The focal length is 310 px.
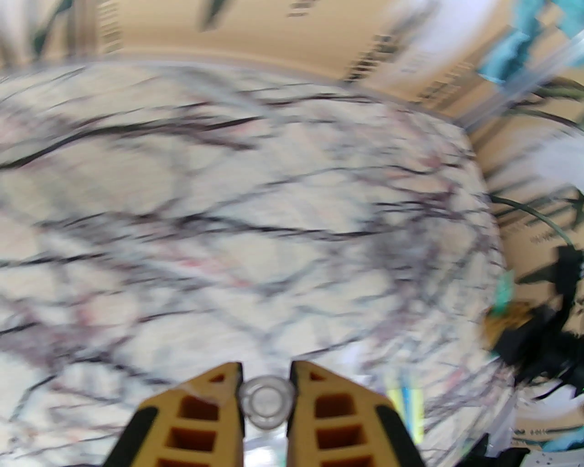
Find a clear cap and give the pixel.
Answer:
[267, 403]

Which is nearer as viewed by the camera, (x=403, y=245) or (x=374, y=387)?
(x=374, y=387)

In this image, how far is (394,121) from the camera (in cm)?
46.9

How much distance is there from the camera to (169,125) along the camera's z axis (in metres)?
0.299

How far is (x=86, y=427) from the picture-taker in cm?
18.0

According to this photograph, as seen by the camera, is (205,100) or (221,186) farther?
(205,100)

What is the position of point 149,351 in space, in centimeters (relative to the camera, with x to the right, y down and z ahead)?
(-9.8, 10.8, 22.9)

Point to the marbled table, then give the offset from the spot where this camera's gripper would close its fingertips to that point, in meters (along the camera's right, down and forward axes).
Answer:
(228, 205), offset (-0.030, -0.064, 0.208)

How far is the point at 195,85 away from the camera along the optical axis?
0.328m

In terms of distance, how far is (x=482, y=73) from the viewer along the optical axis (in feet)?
1.473

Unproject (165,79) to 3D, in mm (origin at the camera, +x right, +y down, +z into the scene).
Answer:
(-116, -169, 314)

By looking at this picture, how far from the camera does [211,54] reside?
0.359 metres

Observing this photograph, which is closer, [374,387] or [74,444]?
[74,444]

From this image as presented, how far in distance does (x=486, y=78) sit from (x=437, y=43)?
0.712 ft

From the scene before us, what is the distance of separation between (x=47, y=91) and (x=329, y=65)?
0.406 m

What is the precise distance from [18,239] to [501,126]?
92.2 centimetres

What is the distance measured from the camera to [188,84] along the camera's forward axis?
1.065 ft

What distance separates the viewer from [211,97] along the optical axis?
13.05 inches

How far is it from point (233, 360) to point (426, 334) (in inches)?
10.86
